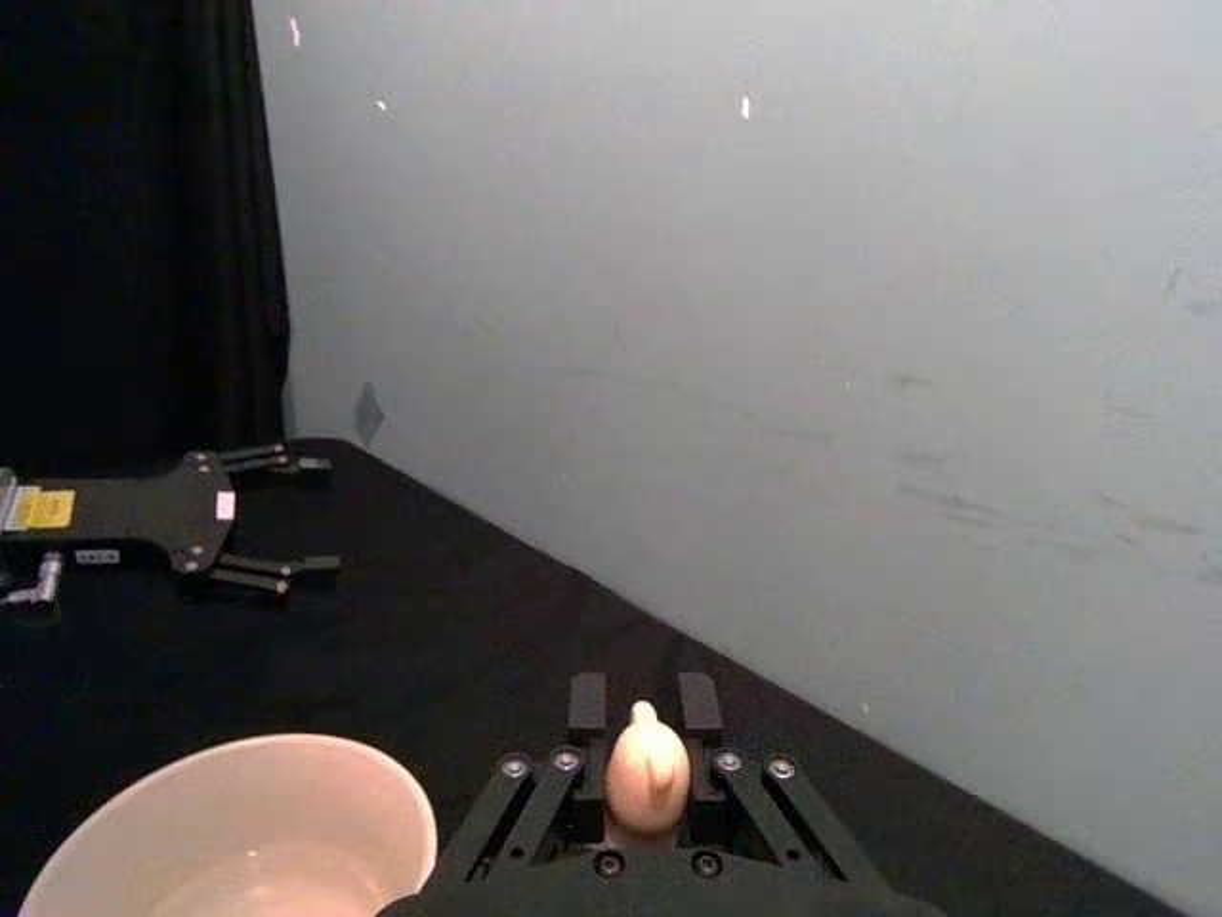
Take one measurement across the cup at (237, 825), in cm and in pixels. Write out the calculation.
Physical span ≈ 12.9 cm
Edge pixels: (81, 825), (436, 825)
Apparent span = 436 − 81 = 355 px
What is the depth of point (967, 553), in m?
0.40
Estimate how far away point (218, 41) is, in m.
0.84
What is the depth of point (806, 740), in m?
0.45
